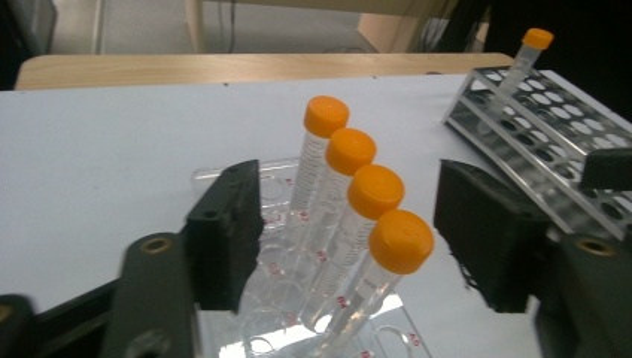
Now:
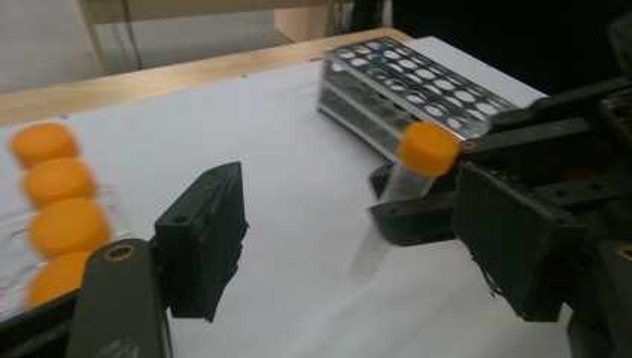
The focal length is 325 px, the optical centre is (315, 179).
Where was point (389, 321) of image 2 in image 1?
[521, 337]
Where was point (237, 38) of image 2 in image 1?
[320, 34]
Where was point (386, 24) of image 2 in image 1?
[478, 46]
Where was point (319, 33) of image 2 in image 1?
[403, 43]
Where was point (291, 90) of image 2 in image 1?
[417, 98]
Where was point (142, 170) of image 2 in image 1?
[293, 146]
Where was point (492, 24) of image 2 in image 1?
[601, 66]
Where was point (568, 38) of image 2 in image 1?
out of view
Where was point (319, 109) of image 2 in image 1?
[446, 123]
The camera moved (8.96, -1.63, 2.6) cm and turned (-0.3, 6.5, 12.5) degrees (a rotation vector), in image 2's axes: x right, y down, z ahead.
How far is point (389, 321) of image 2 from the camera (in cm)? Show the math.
In image 1: (521, 337)
Lens distortion: small
Without the rotation = (521, 337) rotated by (0.3, -6.5, -12.5) degrees = (499, 283)
Shift in x = 499 - 389 = 110 px
Pixels from centre = 499 - 315 = 184 px
Depth = (focal length · move right - pixels from centre · move ahead) / shift = (325 · 8.96 - 184 · 2.6) / 110 = (2912 - 478.4) / 110 = 2433.6 / 110 = 22.1 cm
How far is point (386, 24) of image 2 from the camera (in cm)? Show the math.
In image 1: (478, 46)
Lens distortion: small
Without the rotation = (478, 46) rotated by (0.3, -6.5, -12.5) degrees = (404, 23)
Shift in x = 404 - 386 = 18 px
Pixels from centre = 404 - 315 = 89 px
Depth = (focal length · move right - pixels from centre · move ahead) / shift = (325 · 8.96 - 89 · 2.6) / 18 = (2912 - 231.4) / 18 = 2680.6 / 18 = 148.9 cm
